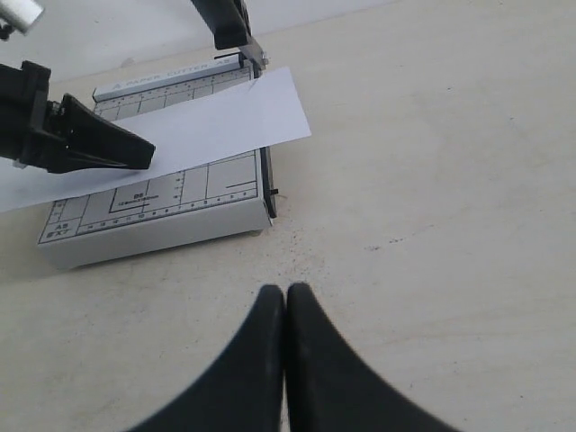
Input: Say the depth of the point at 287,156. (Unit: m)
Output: 0.41 meters.
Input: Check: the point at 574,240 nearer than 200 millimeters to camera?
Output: No.
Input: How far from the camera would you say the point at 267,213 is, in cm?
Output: 34 centimeters.
